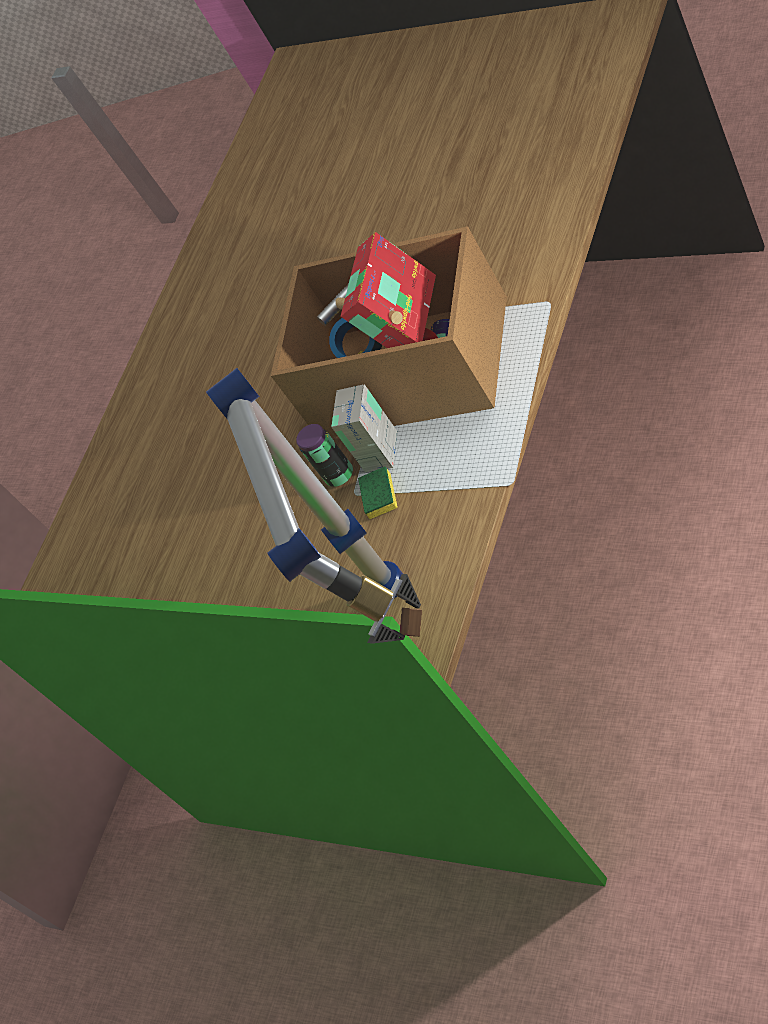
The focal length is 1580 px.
what is distance between the sponge near (377, 492) and pixel (429, 389)
(Unit: feet)
About 0.8 ft.
What's the depth to the box near (364, 428)? (Unit: feet)
About 10.2 ft.
Please determine how far apart the block near (410, 622) and pixel (326, 480) are. (Unit: feet)
About 2.5 ft.
the depth at the block near (410, 622)? (Unit: feet)
About 8.3 ft.
